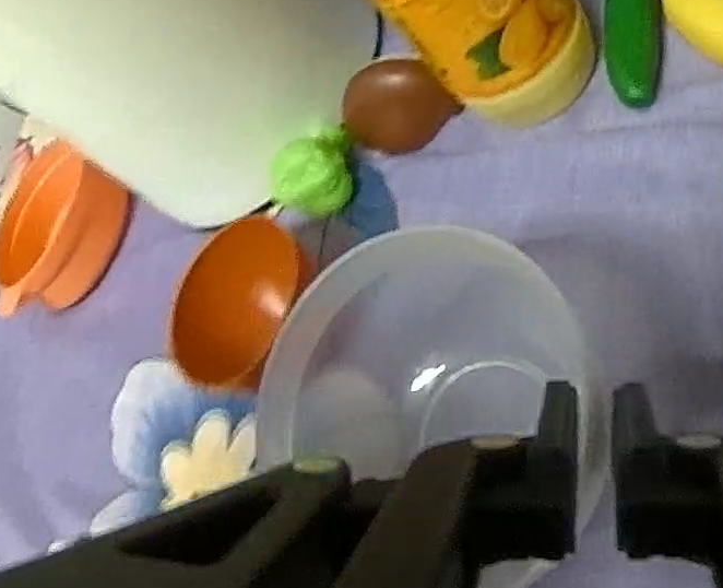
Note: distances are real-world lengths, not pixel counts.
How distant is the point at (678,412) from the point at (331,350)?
9.4 cm.
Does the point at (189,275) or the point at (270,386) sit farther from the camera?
The point at (189,275).
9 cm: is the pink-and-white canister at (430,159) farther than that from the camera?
No pink-and-white canister visible.
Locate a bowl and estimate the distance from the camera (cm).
(423,350), 19.3 cm
